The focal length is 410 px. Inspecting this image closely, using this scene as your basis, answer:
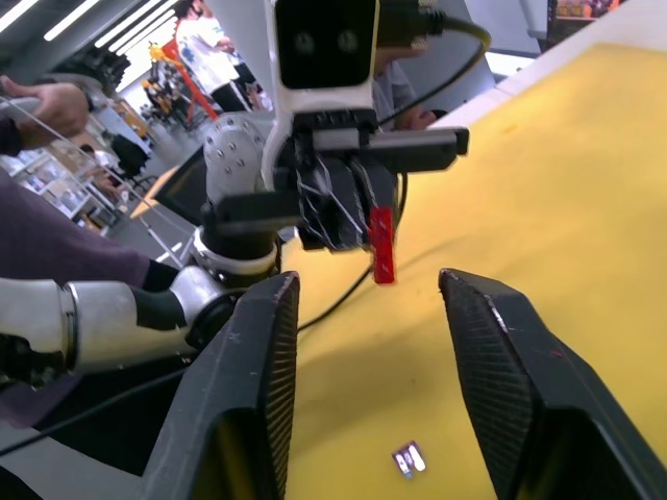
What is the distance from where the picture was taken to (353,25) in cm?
16.2

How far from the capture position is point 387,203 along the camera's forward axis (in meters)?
0.119

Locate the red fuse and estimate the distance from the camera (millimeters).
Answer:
(383, 245), 104 millimeters

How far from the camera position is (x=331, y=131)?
175mm

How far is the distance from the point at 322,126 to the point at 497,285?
0.117m

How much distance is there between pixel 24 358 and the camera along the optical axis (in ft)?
0.864

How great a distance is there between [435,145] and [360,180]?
0.052 meters

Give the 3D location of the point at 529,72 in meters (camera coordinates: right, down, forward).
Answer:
(0.328, -0.282, 0.659)

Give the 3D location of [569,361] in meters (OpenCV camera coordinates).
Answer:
(0.037, 0.018, 0.062)

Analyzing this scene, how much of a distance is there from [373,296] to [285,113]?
0.870 feet

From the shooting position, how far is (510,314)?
0.071 meters

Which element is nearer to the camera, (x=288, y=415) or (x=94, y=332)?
(x=288, y=415)

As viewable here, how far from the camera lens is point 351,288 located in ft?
1.432

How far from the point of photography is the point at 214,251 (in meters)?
0.317

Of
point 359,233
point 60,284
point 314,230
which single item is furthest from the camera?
point 60,284

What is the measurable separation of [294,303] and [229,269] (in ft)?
0.804

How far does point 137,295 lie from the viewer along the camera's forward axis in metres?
0.326
